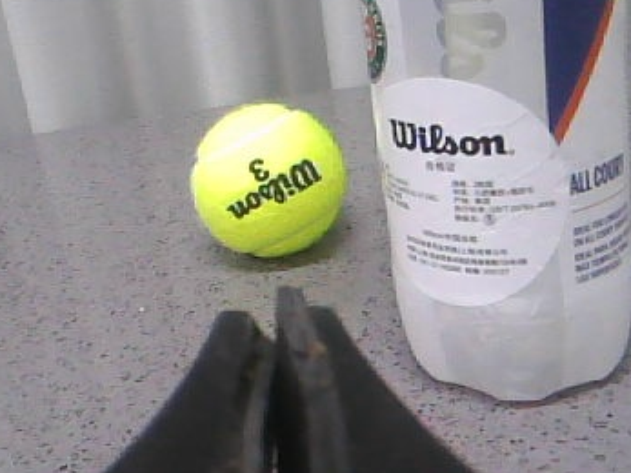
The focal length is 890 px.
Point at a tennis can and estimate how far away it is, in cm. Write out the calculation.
Position in the image: (497, 79)
Edges: (374, 87), (626, 79)
Size in pixels = √((626 − 374)² + (87 − 79)²) = 252 px
Real size ≈ 6.9 cm
Depth = focal length × real size / size in pixels = 890 × 6.9 / 252 = 24.4 cm
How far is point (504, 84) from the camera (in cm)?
23.7
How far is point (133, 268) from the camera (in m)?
0.41
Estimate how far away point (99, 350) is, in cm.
34.5
